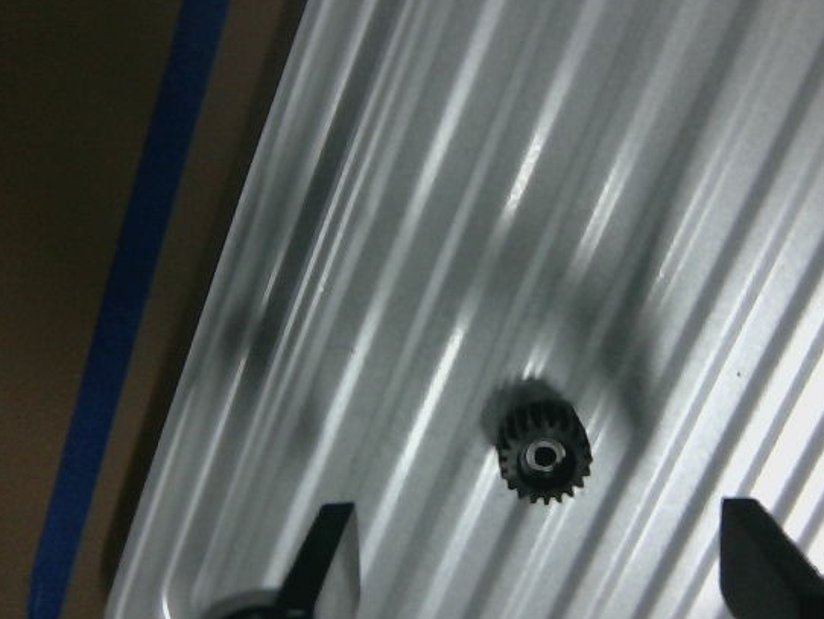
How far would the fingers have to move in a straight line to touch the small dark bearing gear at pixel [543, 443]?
1.9 centimeters
